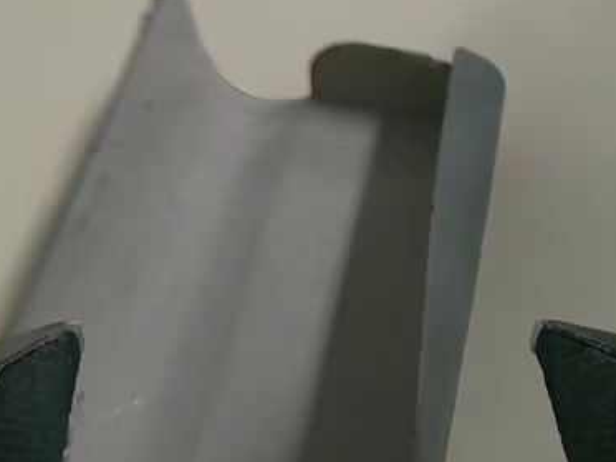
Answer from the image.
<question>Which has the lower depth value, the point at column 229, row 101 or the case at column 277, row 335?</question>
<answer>The case at column 277, row 335, it seems.</answer>
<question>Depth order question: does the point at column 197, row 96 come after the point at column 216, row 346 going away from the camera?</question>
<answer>Yes</answer>
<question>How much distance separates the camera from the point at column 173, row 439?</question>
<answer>The camera is 155 millimetres from the point at column 173, row 439.</answer>
